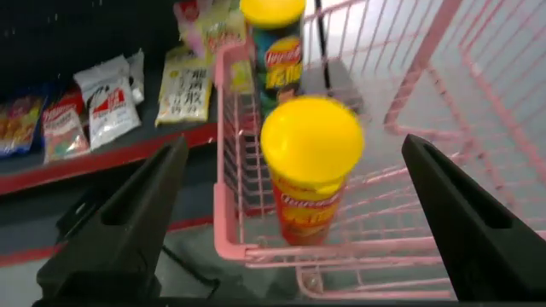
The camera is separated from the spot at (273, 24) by 27cm.
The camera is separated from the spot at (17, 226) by 115cm.
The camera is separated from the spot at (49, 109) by 73cm.
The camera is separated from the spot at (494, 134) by 96cm.
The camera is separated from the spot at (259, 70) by 32cm.
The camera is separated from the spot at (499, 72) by 106cm.
